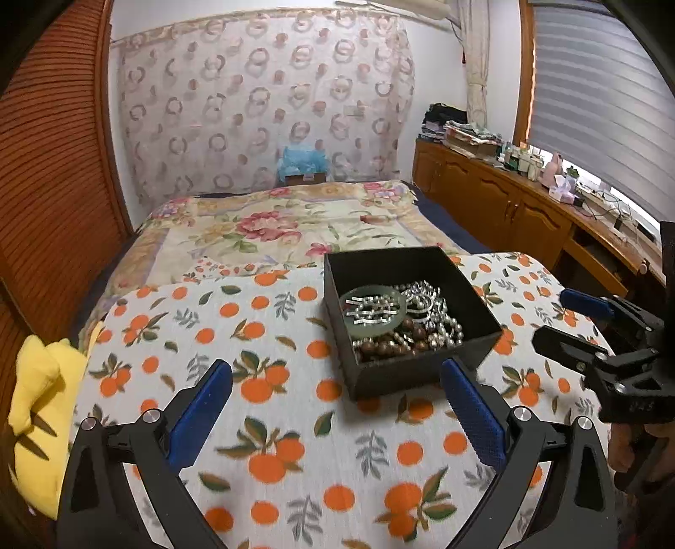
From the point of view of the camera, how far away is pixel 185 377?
0.646ft

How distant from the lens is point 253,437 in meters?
0.17

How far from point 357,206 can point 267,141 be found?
3.544 ft

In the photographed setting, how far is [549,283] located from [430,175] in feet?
6.14

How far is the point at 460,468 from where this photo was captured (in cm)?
14.7

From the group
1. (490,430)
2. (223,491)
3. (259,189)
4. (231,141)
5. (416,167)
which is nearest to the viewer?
(490,430)

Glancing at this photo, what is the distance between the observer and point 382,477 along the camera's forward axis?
14.7 cm

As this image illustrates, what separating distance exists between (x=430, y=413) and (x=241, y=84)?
2079 millimetres

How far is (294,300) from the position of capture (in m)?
0.28

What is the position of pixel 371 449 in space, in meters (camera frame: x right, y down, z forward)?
(0.025, 0.119, 0.164)

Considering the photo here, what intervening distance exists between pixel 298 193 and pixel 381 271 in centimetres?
111.7

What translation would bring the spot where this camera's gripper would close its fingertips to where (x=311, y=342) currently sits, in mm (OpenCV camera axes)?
(-24, 17, 108)

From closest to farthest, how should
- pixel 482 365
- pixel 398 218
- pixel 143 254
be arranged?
pixel 482 365
pixel 143 254
pixel 398 218

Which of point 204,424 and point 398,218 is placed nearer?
point 204,424

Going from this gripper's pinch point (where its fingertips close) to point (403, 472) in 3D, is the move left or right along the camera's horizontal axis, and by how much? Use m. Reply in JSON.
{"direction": "right", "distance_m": 0.048}

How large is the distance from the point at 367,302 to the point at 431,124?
216.0 cm

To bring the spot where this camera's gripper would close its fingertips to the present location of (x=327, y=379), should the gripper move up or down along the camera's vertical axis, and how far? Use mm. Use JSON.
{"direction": "down", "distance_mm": 43}

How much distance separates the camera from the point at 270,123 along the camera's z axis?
1608mm

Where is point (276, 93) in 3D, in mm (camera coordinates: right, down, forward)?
(-440, -1407, 1469)

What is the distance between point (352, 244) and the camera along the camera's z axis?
2.965 ft

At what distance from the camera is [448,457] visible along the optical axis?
6.10 inches

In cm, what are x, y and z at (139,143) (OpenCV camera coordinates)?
(-150.5, -109.6, 131.2)

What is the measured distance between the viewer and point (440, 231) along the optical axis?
1.04 meters

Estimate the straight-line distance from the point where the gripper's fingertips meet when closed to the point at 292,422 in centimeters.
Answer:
9.1

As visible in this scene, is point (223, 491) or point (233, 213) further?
point (233, 213)

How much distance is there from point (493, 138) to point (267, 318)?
1.88 meters

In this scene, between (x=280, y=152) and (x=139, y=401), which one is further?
(x=280, y=152)
